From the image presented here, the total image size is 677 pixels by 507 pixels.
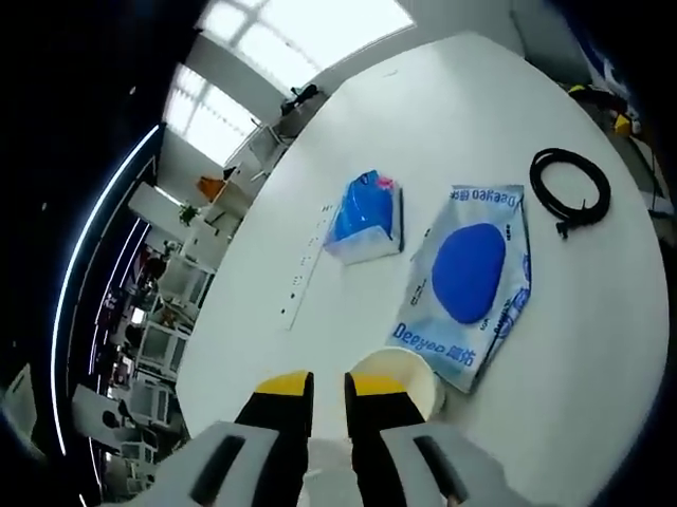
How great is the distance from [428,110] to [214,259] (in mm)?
2756

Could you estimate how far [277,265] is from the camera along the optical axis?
504 millimetres

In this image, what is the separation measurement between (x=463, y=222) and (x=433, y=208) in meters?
0.072

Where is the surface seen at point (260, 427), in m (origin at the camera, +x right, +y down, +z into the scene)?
(-0.026, 0.056, 0.061)

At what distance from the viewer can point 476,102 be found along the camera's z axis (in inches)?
12.63

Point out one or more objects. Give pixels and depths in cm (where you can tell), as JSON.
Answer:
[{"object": "long white power strip", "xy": [304, 267], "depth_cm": 42.7}, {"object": "flat blue-and-white wipes pack", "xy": [469, 280], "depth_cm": 20.0}, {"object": "smaller blue tissue pack", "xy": [365, 217], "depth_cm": 29.6}, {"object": "pale paper cup", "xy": [399, 376]}, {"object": "white worktop", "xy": [592, 348]}, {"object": "black cable", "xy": [570, 188]}]

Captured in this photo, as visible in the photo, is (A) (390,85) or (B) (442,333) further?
(A) (390,85)

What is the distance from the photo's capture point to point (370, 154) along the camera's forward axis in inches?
18.83

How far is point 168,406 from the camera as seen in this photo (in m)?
1.687

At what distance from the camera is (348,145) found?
0.591 m

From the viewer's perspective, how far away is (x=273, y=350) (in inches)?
14.75

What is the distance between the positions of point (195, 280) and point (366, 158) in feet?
7.552

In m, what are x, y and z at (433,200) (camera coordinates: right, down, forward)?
(0.147, -0.101, 0.300)

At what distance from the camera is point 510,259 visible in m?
0.179

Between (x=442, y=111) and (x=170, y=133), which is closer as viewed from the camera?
(x=442, y=111)

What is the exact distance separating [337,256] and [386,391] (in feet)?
0.862

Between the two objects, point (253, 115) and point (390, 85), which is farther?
point (253, 115)

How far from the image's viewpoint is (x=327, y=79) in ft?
5.529
